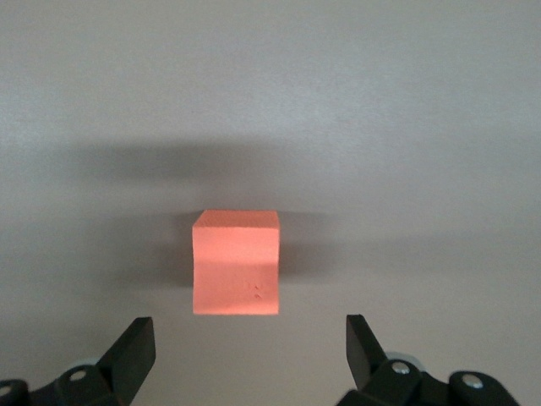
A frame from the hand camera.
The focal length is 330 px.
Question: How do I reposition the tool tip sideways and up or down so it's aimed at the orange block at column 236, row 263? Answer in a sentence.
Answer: That's 13 mm to the left and 13 mm up.

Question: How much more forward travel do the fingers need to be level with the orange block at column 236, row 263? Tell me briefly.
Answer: 59 mm or so.

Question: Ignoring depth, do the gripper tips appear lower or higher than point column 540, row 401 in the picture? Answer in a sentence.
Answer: The gripper tips are higher in the picture.

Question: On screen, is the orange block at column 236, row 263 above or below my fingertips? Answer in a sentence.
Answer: The orange block at column 236, row 263 appears above the fingertips in the 2D image.

